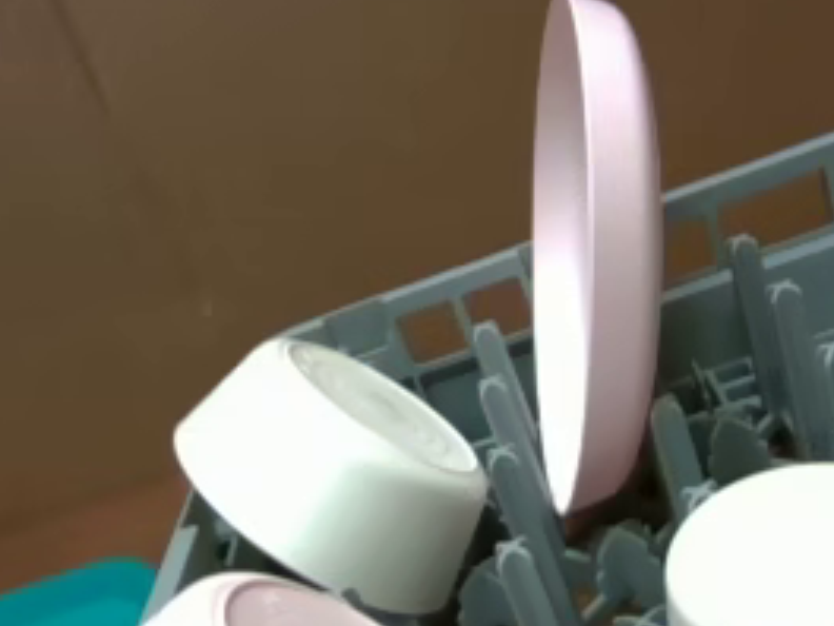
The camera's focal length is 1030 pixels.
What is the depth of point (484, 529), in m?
0.40
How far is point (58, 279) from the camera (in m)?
0.61
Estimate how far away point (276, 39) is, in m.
0.54
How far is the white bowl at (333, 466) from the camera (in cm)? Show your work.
Actual span ~ 10.2 cm
Edge pixels: (210, 396), (465, 549)
Apparent span = sqrt((465 - 210)**2 + (549 - 396)**2) = 297 px
Distance from the camera = focal length * actual span / apparent span = 1030 * 10.2 / 297 = 35.4 cm
